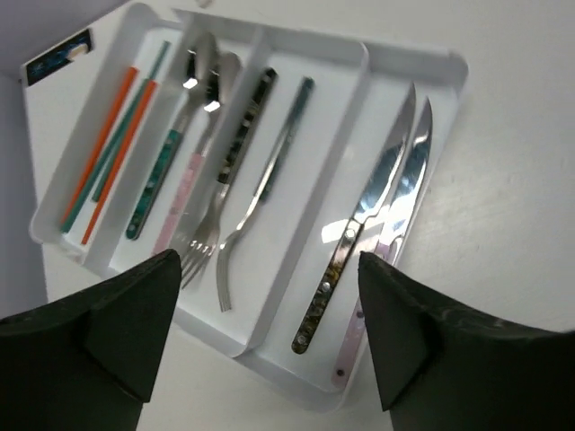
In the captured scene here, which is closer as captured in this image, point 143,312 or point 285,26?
point 143,312

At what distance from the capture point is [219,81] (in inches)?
12.77

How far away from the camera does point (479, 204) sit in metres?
0.26

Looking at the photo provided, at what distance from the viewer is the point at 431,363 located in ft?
0.24

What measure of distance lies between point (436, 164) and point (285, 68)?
161 mm

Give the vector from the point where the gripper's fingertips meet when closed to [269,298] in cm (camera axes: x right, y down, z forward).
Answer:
(-0.4, 4.5, 12.5)

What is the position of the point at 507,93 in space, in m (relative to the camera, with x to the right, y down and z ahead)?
(0.175, -0.097, 0.270)

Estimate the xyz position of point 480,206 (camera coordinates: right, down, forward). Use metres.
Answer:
(0.150, -0.009, 0.264)

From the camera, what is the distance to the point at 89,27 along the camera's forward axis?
42.2cm

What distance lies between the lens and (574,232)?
9.56 inches

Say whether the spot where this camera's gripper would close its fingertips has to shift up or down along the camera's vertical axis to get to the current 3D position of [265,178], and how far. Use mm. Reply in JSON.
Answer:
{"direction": "up", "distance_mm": 52}

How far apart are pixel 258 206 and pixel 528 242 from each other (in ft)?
0.69

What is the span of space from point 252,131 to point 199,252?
120 millimetres

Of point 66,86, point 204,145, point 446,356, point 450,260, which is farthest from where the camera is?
point 66,86

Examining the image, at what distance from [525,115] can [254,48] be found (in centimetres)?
22.4

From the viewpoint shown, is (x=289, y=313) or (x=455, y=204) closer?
(x=455, y=204)

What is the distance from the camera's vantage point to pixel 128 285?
0.333 ft

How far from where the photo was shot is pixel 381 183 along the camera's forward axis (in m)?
0.28

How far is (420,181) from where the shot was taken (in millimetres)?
276

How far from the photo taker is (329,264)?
0.29 m

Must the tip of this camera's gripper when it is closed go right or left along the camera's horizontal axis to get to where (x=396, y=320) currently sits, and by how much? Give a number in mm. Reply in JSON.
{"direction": "right", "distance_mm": 37}

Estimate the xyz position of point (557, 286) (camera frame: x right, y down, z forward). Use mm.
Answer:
(191, 47, 241)

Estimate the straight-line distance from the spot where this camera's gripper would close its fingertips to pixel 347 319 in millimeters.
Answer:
154

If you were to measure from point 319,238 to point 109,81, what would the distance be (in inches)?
10.88

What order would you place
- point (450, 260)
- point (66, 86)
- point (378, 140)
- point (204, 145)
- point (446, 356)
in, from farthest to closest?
point (66, 86) > point (204, 145) > point (378, 140) > point (450, 260) > point (446, 356)

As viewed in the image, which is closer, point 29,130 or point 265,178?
point 265,178

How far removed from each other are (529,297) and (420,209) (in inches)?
3.75
